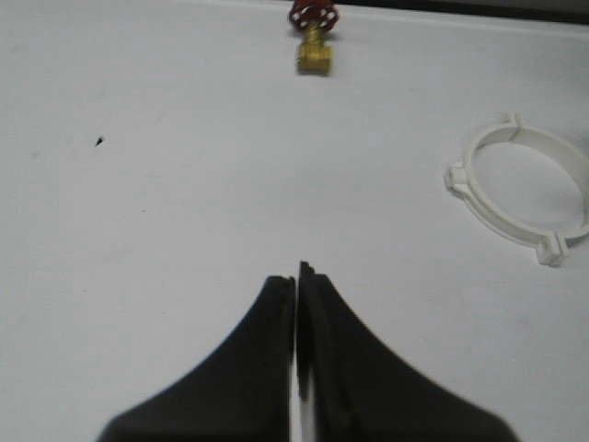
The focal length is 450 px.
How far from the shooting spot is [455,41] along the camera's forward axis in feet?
1.686

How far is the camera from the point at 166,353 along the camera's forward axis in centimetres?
30.0

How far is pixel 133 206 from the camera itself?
0.358 meters

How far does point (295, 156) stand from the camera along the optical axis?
0.402 meters

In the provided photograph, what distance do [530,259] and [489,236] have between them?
3.5cm

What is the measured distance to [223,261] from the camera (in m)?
0.340

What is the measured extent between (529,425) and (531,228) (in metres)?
0.146

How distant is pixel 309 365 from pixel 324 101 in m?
0.377

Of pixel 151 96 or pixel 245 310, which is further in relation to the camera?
pixel 151 96

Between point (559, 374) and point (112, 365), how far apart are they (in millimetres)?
302

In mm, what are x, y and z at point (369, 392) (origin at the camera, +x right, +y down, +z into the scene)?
(10, 27, 64)

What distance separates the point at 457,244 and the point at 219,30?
32.7cm

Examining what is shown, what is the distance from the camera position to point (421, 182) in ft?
1.310

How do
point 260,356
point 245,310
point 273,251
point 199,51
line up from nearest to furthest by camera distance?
1. point 260,356
2. point 245,310
3. point 273,251
4. point 199,51

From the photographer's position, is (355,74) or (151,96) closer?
(151,96)

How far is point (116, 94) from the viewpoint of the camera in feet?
1.381

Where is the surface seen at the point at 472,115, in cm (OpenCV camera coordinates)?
(17.7, -8.5, 45.2)

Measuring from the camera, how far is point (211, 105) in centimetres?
42.6

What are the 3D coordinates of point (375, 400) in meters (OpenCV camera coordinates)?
(0.011, 0.027, 0.062)

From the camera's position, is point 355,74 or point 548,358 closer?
point 548,358

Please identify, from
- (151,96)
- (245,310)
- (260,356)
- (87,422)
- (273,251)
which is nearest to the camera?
(260,356)

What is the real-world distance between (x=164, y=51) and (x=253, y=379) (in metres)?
0.449

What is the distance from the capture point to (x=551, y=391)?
0.309m
